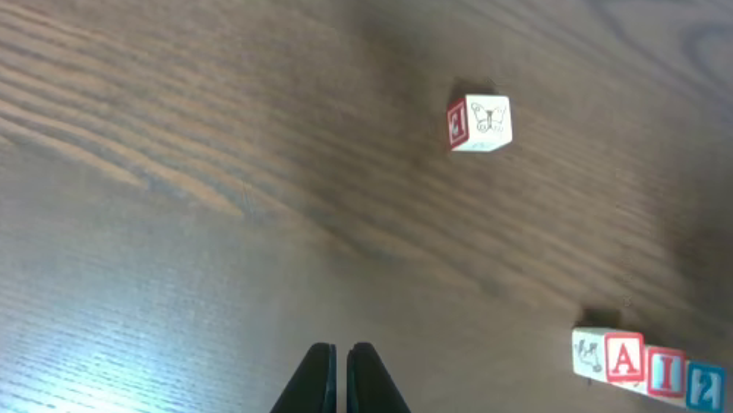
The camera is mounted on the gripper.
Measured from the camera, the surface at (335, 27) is 0.319 metres away.
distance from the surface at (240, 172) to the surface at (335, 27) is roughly 0.119 metres
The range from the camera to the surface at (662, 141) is 0.380 metres.
